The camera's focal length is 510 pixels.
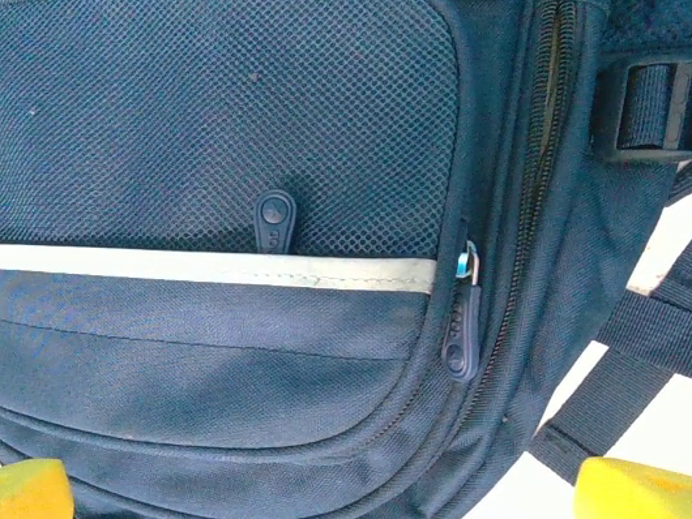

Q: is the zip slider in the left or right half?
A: right
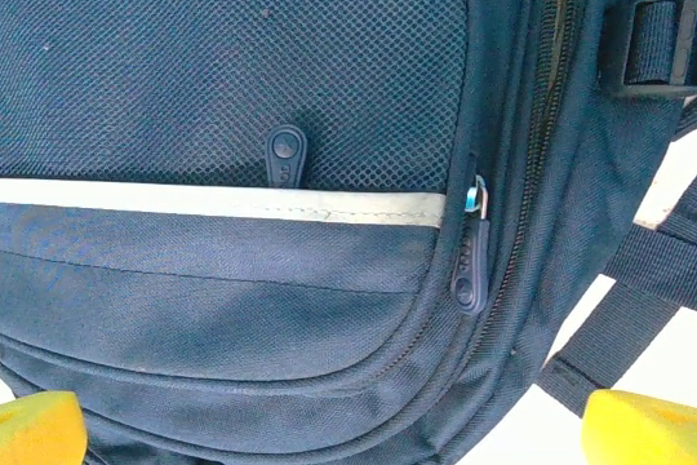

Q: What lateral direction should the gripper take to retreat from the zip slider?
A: left
